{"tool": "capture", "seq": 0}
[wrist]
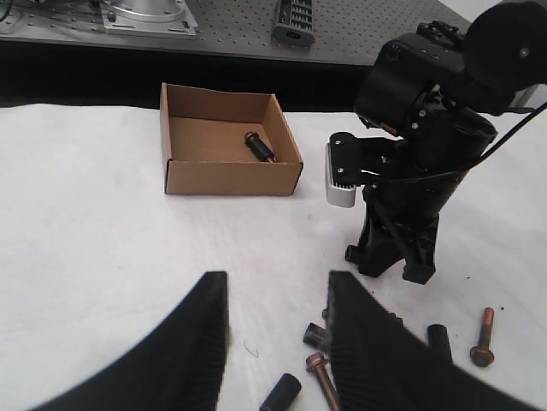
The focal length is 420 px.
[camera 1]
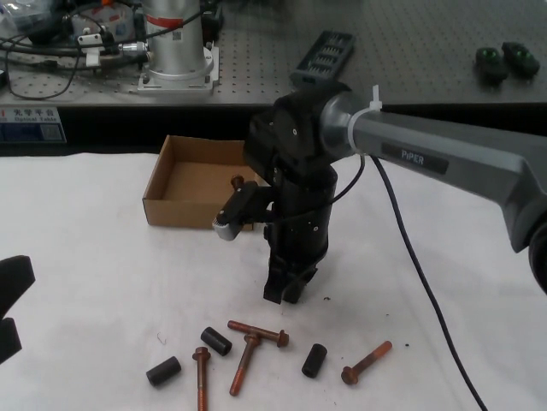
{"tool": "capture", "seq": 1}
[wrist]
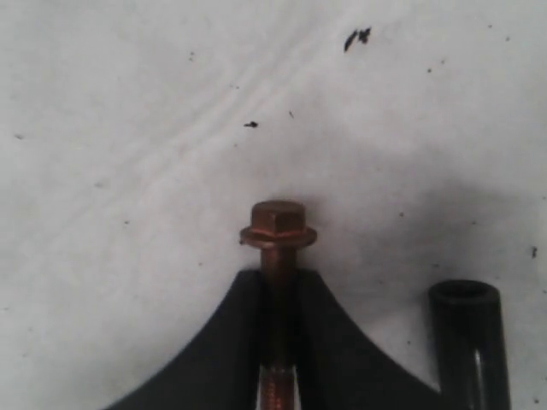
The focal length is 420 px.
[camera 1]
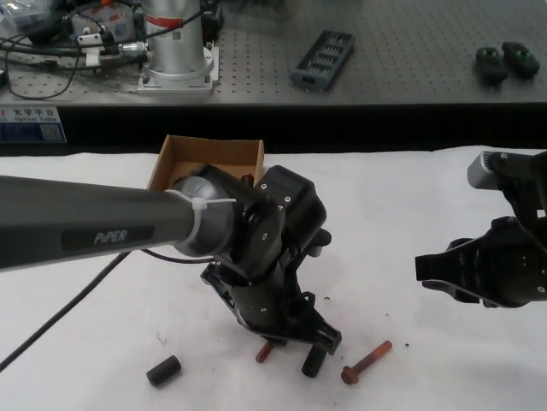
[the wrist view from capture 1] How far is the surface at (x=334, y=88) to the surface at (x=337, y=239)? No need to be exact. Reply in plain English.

Going straight from the surface at (x=334, y=88) to the surface at (x=337, y=239) covers 4 centimeters.

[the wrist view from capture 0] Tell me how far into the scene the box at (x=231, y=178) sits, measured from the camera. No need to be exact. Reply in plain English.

The estimated depth of the box at (x=231, y=178) from the camera is 46 centimeters.

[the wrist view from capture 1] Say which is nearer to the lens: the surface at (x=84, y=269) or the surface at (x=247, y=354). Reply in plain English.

Weighing the surface at (x=84, y=269) against the surface at (x=247, y=354) for camera distance, the nearer is the surface at (x=247, y=354).

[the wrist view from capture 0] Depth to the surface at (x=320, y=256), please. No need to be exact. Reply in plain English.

The distance from the camera to the surface at (x=320, y=256) is 45 centimeters.

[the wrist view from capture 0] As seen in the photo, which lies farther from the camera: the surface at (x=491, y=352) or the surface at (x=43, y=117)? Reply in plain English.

As for the surface at (x=491, y=352) and the surface at (x=43, y=117), the farther away is the surface at (x=43, y=117).

